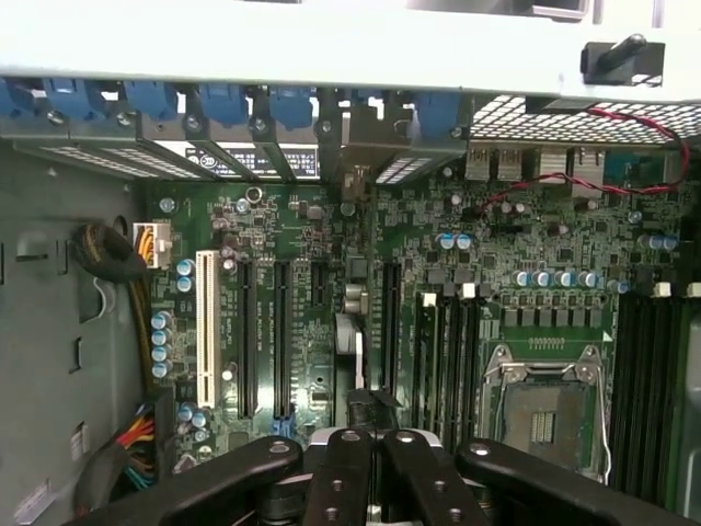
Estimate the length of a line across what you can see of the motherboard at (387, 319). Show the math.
Real span ~ 27.4 cm
Endpoints: (152, 313), (618, 325)
Span in the image = sqrt((618 - 152)**2 + (325 - 313)**2) = 466 px
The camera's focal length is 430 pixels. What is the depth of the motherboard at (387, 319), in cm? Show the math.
Distance from the camera = focal length * real span / span in the image = 430 * 27.4 / 466 = 25.3 cm
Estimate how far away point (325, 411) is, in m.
0.252
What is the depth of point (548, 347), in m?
0.257
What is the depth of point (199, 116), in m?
0.130
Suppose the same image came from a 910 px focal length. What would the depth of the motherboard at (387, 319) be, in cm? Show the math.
Distance from the camera = focal length * real span / span in the image = 910 * 27.4 / 466 = 53.5 cm
